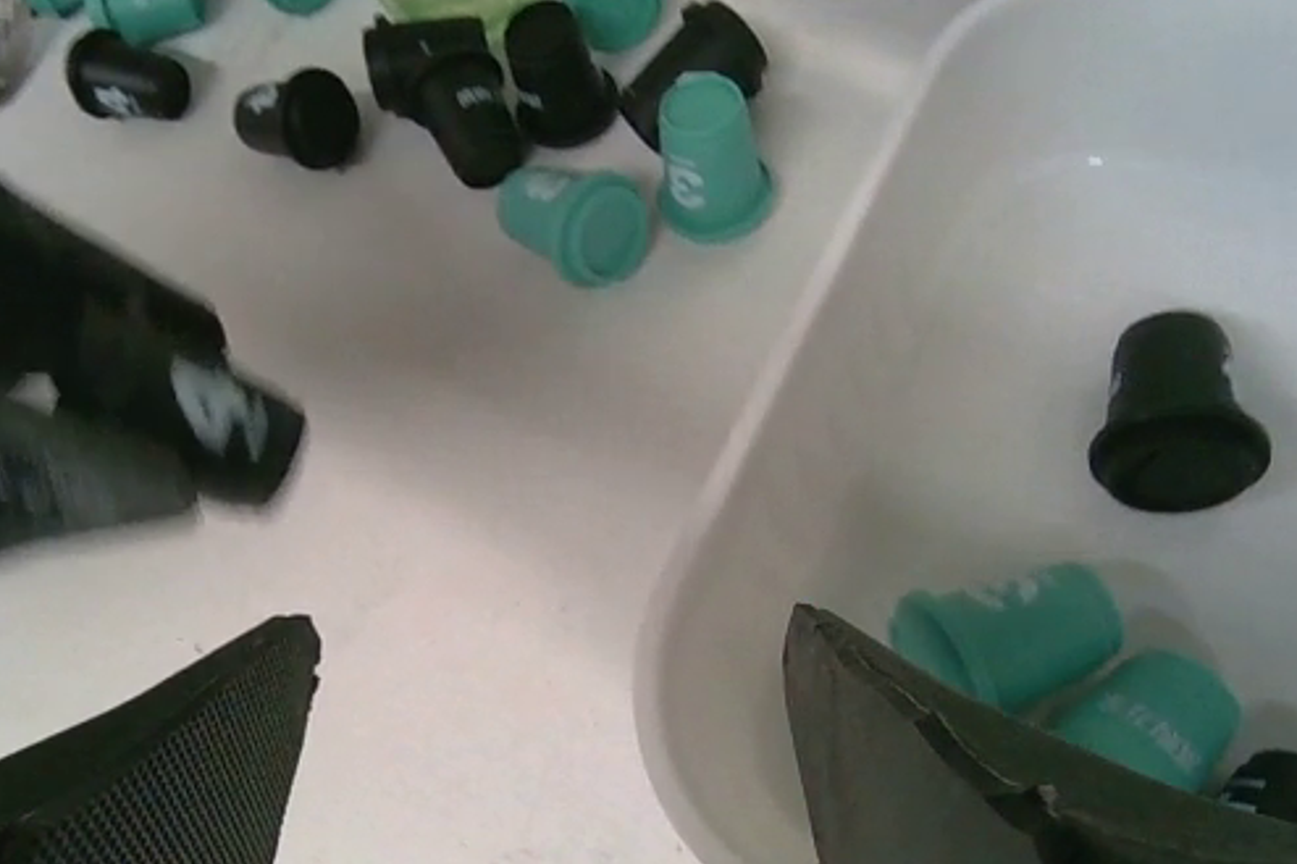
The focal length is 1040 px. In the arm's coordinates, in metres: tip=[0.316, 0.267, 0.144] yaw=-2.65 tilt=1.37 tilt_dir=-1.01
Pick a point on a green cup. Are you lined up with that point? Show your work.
Green cup: pixel (148, 6)
Going straight down, the gripper lands at: (622, 756)
Gap right in the picture ≈ -0.203 m
Gap up in the picture ≈ 0.343 m
Picture right, in the arm's axes = (cos(yaw), sin(yaw)) = (cos(-2.65), sin(-2.65)) = (-0.882, -0.472)
Picture up, in the arm's axes = (-sin(yaw), cos(yaw)) = (0.472, -0.882)
Move = gap right × picture right + gap up × picture up = -0.203 × (-0.882, -0.472) + 0.343 × (0.472, -0.882) = (0.341, -0.207) m
Goal = tip + move = (0.316, 0.267) + (0.341, -0.207) = (0.657, 0.060) m
Length of the move = √(0.341² + (-0.207)²) = 0.399 m
Lined up (within 0.02 m)? 0.399 ≥ 0.02, so no
